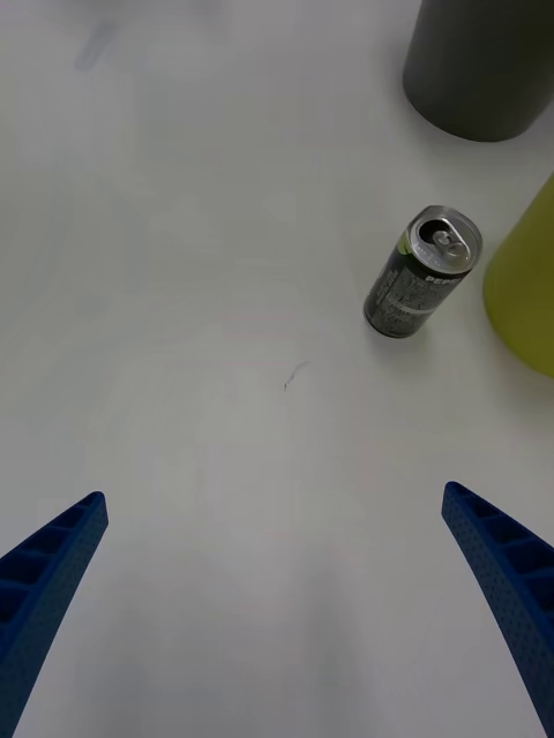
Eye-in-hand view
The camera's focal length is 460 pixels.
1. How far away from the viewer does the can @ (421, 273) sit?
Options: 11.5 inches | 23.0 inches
11.5 inches
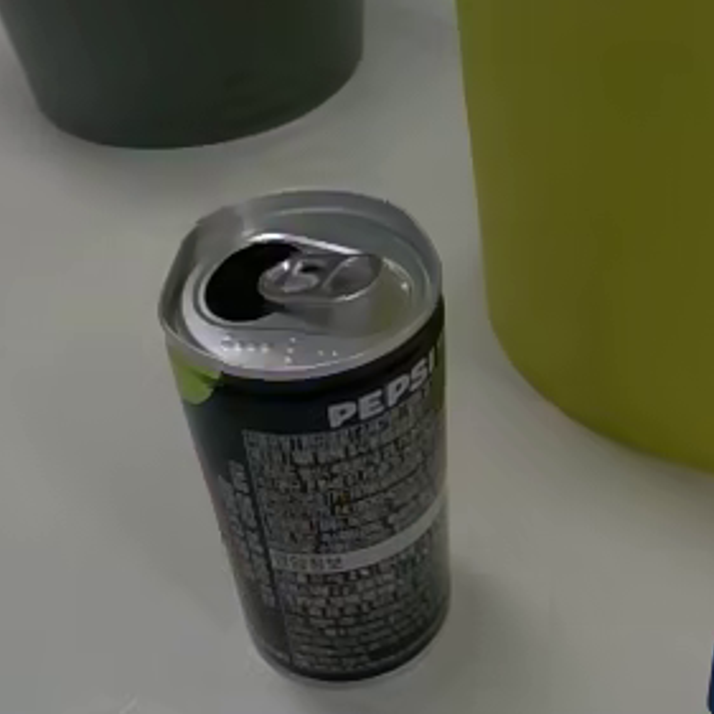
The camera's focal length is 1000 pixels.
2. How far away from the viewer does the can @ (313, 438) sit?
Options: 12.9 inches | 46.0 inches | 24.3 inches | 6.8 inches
6.8 inches
